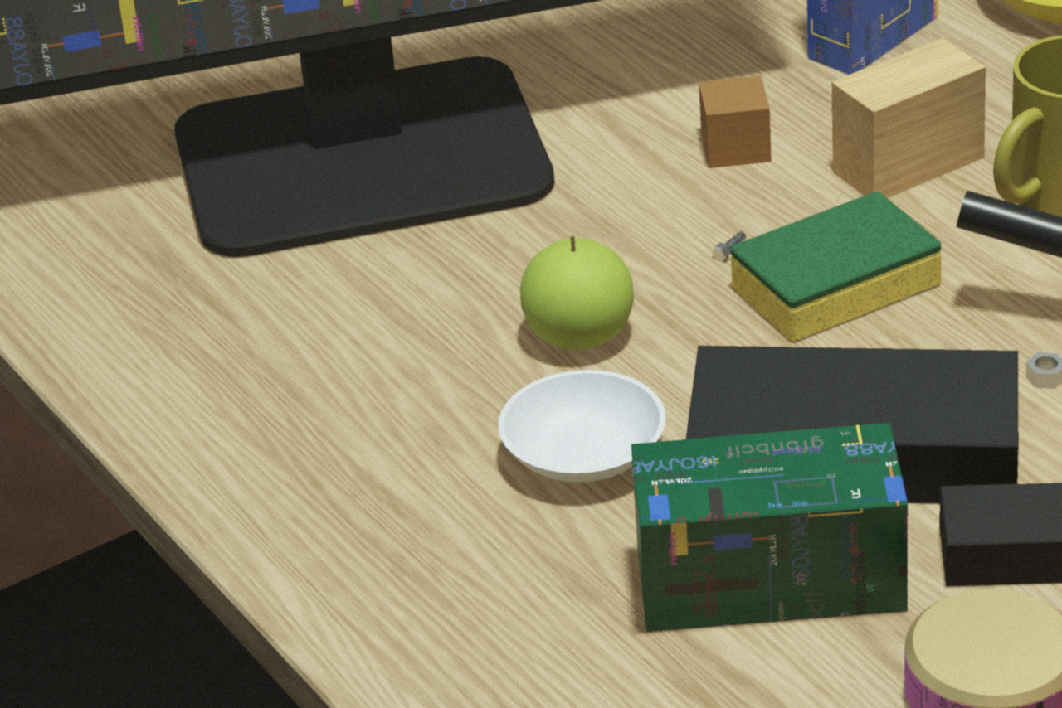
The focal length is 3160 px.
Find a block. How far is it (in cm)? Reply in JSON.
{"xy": [908, 118], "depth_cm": 187.8}
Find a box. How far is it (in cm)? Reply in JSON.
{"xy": [770, 527], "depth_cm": 156.4}
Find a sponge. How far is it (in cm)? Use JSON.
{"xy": [835, 265], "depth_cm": 179.7}
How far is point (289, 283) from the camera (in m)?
1.87
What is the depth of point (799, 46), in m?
2.05
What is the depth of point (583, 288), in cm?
176.1
